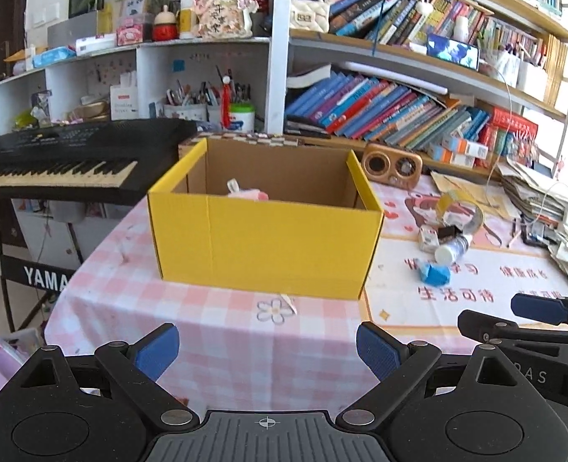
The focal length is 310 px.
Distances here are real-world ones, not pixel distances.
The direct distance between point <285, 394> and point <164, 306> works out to 19 centimeters.
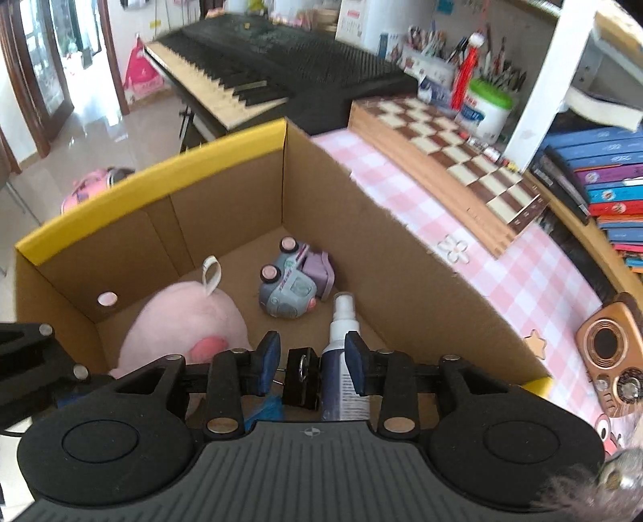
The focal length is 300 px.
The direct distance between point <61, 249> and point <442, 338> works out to 24 centimeters.
